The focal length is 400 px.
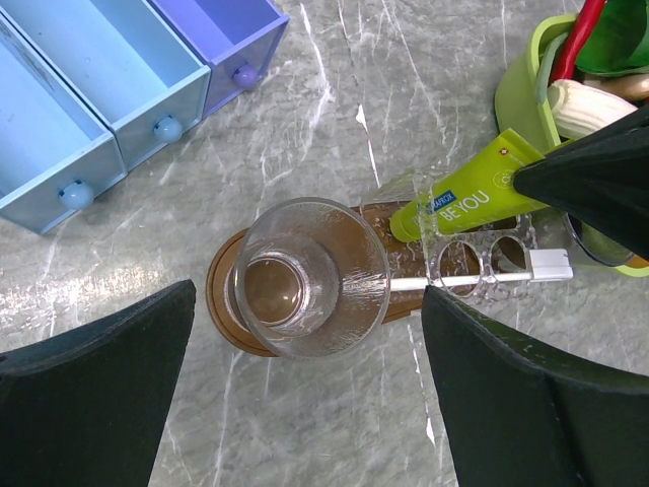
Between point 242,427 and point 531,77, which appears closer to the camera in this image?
point 242,427

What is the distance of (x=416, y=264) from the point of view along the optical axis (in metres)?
0.31

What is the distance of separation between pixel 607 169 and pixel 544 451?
0.15 metres

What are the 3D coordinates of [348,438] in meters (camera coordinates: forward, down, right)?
(0.329, 0.160, 0.021)

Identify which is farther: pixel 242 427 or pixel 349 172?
pixel 349 172

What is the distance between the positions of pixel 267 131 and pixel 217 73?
81mm

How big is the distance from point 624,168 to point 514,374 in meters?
0.14

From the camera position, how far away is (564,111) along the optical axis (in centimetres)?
36.6

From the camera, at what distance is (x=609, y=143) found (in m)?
0.17

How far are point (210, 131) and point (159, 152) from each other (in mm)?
45

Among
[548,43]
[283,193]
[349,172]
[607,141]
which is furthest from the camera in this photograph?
[548,43]

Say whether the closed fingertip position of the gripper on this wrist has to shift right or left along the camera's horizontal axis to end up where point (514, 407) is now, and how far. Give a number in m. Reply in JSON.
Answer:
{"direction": "right", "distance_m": 0.043}

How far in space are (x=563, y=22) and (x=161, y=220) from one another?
43.3cm

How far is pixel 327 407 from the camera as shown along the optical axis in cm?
32.7

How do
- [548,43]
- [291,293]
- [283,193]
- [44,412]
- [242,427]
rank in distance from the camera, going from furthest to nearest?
1. [548,43]
2. [283,193]
3. [242,427]
4. [291,293]
5. [44,412]

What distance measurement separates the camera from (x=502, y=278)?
277mm

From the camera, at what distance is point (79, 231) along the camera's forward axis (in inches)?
11.14

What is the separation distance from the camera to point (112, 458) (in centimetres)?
9.3

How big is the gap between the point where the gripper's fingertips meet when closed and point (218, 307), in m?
0.15

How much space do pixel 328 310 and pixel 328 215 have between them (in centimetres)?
6.2

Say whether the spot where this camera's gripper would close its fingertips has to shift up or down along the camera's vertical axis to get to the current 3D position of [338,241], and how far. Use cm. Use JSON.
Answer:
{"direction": "up", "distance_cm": 2.0}

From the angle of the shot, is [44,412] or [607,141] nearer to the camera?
[44,412]

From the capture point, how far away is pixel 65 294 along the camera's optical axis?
0.897 ft

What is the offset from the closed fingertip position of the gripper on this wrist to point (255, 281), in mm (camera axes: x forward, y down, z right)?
(127, 7, -41)

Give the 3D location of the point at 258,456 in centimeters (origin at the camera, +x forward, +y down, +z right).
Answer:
(30.1, 16.0, -5.0)

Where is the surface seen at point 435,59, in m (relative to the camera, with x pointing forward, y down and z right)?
(0.436, -0.207, 0.124)

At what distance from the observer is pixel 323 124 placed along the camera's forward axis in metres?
0.37
